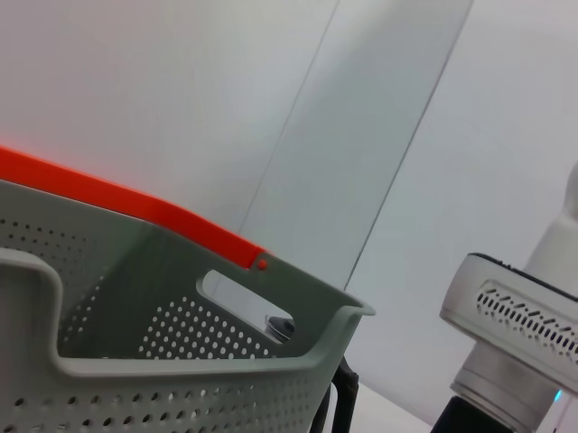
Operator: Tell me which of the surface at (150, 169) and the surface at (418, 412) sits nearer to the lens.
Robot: the surface at (150, 169)
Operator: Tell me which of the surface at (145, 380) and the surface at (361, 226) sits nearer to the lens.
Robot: the surface at (145, 380)
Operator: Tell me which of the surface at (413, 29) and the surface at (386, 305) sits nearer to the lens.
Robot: the surface at (413, 29)
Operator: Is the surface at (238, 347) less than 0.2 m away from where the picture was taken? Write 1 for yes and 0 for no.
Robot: 0
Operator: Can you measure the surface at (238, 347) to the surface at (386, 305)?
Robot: about 0.529 m
